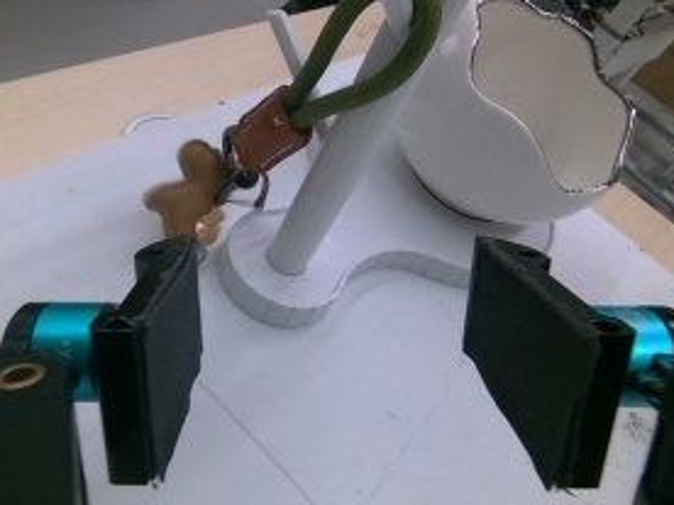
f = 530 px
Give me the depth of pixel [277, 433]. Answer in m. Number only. 0.205
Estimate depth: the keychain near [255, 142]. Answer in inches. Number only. 7.7
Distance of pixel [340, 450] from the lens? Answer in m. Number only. 0.212
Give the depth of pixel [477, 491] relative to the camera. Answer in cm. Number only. 22.8
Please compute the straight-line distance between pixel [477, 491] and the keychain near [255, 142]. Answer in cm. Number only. 17.0
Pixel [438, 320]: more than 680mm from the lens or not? no
